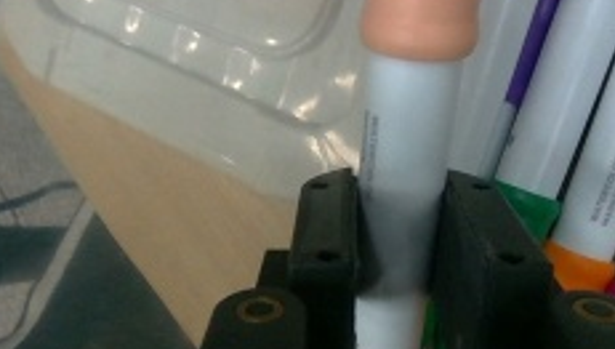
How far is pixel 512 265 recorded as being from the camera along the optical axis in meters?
0.072

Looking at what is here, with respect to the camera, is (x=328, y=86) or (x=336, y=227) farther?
(x=328, y=86)

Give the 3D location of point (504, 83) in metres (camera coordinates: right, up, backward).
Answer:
(0.042, 0.019, -0.123)

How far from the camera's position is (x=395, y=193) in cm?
9.3

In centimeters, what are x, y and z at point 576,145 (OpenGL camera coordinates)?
(6.0, 0.6, -12.6)

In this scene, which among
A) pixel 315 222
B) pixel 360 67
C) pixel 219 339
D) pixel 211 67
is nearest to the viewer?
pixel 219 339

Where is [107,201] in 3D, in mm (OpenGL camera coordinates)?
(-71, -10, -211)

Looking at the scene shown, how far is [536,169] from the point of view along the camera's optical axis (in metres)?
0.125

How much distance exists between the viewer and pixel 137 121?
0.645 feet

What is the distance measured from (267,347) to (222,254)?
129mm

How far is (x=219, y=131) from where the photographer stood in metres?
0.182

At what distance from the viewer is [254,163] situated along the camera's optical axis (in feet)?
0.581

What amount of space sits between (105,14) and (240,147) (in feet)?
0.225

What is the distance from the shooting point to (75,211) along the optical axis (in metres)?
0.219

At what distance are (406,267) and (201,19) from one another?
116mm

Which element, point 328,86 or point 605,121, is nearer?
point 605,121

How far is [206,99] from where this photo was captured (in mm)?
183

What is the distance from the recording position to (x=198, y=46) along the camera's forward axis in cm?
18.2

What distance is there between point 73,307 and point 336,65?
0.143 m

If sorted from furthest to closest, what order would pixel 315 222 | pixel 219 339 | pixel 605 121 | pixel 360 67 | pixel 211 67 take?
pixel 211 67, pixel 360 67, pixel 605 121, pixel 315 222, pixel 219 339

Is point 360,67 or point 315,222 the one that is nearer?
point 315,222

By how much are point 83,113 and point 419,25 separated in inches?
6.38

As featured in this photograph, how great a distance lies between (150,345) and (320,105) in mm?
109
